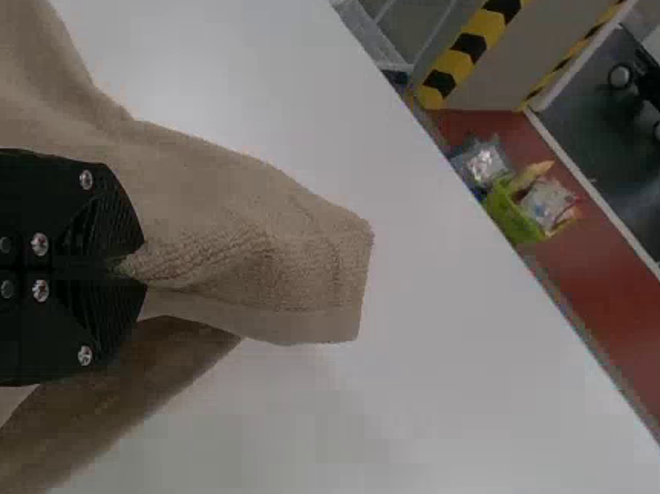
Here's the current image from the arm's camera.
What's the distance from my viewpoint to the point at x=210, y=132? About 42.8 cm
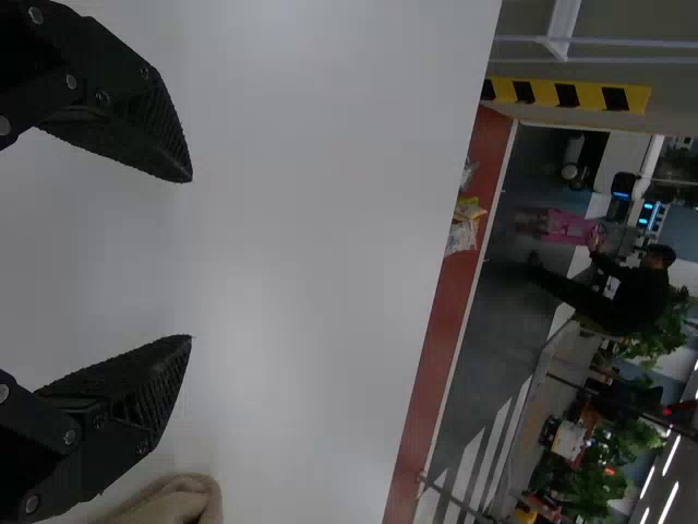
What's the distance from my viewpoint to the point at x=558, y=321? About 677.0 cm
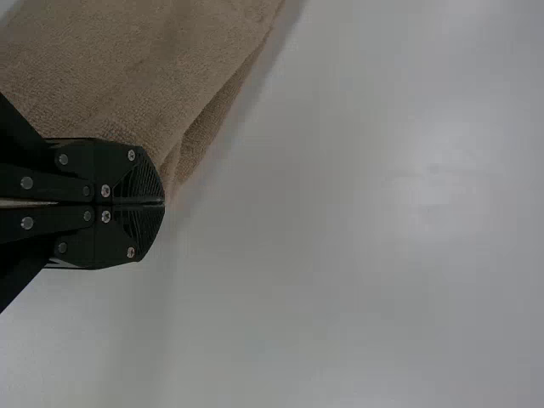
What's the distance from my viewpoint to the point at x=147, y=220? About 16.2 cm
